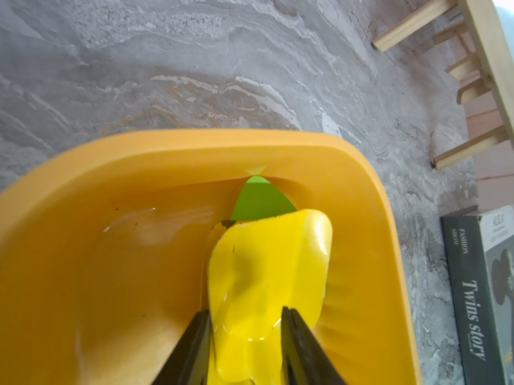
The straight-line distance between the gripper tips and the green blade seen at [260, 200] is 5.8 cm.
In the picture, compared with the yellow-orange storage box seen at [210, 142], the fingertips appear lower.
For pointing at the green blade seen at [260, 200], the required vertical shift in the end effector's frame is up.
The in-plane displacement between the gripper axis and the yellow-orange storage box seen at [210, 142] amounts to 1.2 cm to the left and 7.0 cm up.
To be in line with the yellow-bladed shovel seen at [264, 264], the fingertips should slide 0.9 cm to the right.
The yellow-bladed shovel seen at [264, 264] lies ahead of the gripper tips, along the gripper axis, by 1.6 cm.
